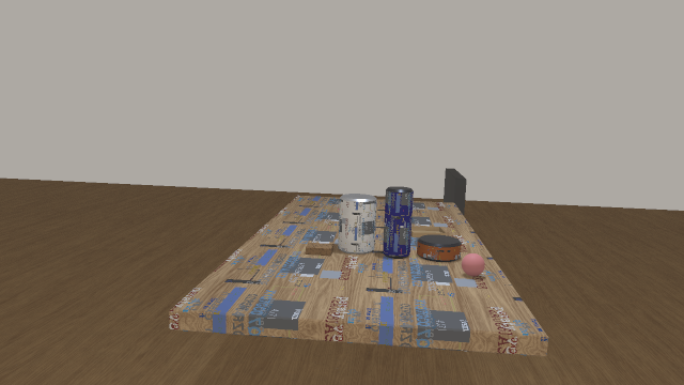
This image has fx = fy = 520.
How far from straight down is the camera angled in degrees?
Around 81 degrees
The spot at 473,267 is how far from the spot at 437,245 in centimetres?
Around 10.8 centimetres
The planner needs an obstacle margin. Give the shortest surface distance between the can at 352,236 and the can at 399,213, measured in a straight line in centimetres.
Around 2.1 centimetres
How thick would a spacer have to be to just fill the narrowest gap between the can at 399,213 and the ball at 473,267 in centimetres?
Around 12.1 centimetres
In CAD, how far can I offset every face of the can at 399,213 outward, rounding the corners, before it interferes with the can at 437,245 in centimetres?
Around 1.4 centimetres
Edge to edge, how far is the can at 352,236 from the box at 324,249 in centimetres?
Around 1.2 centimetres
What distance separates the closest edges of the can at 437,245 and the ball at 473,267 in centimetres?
Around 6.1 centimetres
